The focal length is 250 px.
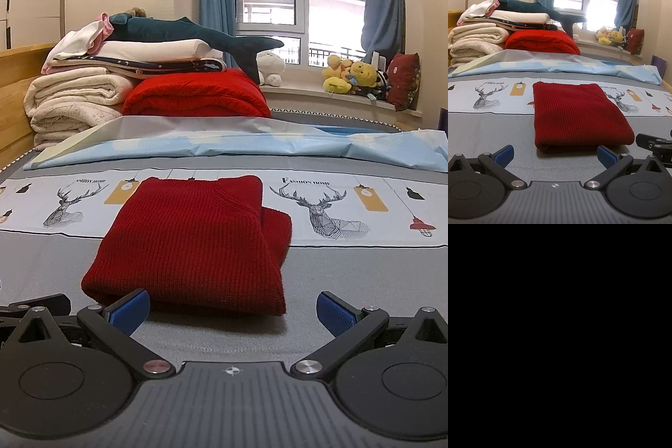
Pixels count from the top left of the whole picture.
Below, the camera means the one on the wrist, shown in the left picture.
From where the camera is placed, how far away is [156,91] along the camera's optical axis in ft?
2.698

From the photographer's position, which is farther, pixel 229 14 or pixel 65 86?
pixel 229 14

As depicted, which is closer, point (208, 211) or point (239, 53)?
point (208, 211)

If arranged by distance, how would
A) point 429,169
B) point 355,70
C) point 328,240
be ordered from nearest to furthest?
1. point 328,240
2. point 429,169
3. point 355,70

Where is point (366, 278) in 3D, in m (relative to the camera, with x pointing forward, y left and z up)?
(0.349, -0.219, -0.083)

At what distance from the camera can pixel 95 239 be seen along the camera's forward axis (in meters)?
0.457

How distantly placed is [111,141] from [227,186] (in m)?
0.668

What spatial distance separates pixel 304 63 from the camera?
5.987ft

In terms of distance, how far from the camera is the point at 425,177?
2.113 ft

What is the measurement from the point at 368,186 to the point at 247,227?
1.485ft

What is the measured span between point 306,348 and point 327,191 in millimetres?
405

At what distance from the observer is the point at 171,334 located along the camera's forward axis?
293 mm

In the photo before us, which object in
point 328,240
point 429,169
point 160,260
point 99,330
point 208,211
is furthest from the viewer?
point 429,169

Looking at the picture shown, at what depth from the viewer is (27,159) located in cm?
94.0

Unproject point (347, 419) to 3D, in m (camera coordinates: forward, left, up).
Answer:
(0.036, -0.024, -0.039)

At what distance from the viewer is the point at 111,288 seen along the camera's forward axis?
0.932 ft

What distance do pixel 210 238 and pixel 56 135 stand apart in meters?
1.075

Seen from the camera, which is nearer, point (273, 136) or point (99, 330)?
point (99, 330)

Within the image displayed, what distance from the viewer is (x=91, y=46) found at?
0.832 m

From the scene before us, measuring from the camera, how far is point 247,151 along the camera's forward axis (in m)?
0.770

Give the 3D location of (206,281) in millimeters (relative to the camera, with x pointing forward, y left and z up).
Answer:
(271, 19, -61)

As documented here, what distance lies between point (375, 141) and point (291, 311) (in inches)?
31.65

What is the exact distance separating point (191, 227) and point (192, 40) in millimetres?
896
